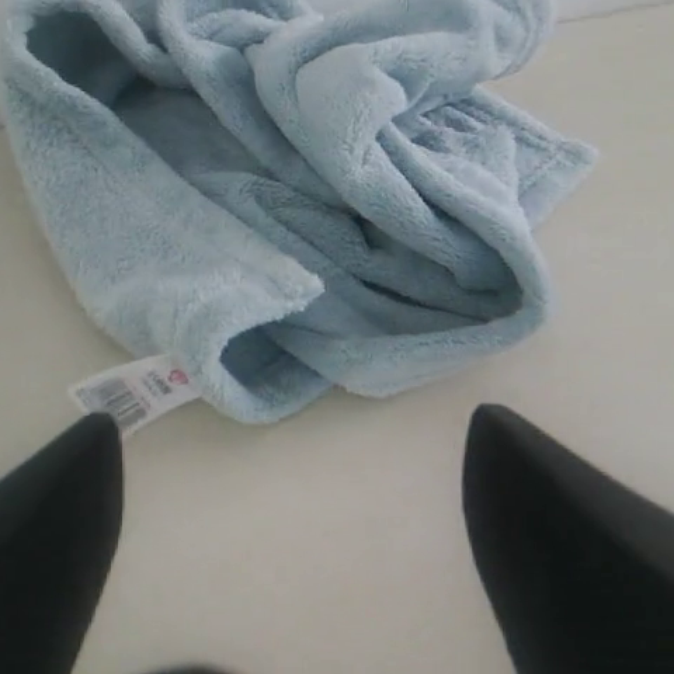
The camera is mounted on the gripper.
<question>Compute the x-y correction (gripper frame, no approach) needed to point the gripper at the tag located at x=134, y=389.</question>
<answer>Go 65 millimeters left and 55 millimeters down.</answer>
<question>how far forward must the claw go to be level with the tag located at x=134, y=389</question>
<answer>143 millimeters or so.</answer>
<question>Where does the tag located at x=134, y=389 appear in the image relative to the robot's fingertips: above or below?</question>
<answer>In the image, the tag located at x=134, y=389 is above the robot's fingertips.</answer>
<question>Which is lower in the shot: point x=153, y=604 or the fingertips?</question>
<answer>Point x=153, y=604 is lower in the shot.</answer>
